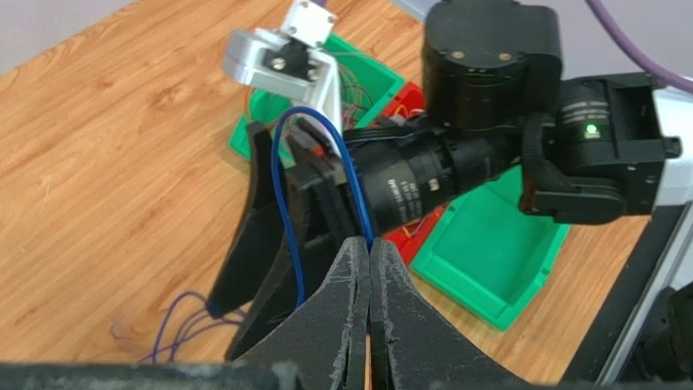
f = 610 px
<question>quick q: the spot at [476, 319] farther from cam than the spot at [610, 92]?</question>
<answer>yes</answer>
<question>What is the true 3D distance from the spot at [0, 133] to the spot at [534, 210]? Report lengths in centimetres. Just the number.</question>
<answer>59.7</answer>
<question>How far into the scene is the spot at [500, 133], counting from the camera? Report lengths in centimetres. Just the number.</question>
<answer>33.1</answer>
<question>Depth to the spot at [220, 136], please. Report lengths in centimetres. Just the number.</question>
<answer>72.6</answer>
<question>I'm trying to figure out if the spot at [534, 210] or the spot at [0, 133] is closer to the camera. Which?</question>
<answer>spot at [534, 210]</answer>
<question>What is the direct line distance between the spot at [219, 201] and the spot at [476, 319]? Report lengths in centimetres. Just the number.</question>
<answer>31.0</answer>
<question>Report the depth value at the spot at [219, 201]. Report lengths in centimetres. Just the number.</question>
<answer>68.2</answer>
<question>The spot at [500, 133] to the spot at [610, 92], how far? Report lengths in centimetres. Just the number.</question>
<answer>7.1</answer>
